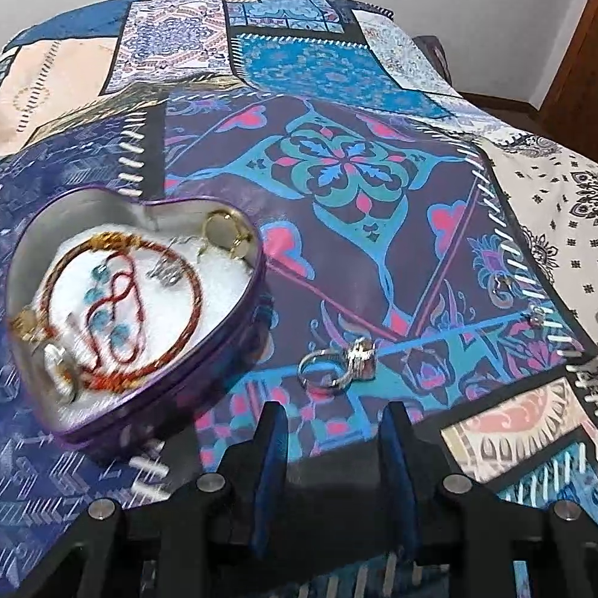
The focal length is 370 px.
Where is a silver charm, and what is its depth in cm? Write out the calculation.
Location: (356, 360)
Edges: (299, 379), (376, 357)
Size in pixels = sqrt((376 - 299)^2 + (379 - 357)^2) = 80 px
Real size ≈ 3.3 cm
Depth = focal length * real size / size in pixels = 370 * 3.3 / 80 = 15.3 cm
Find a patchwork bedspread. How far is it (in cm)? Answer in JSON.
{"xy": [417, 224], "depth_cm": 18.1}
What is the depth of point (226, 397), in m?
0.127
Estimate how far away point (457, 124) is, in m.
0.355
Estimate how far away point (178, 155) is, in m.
0.166
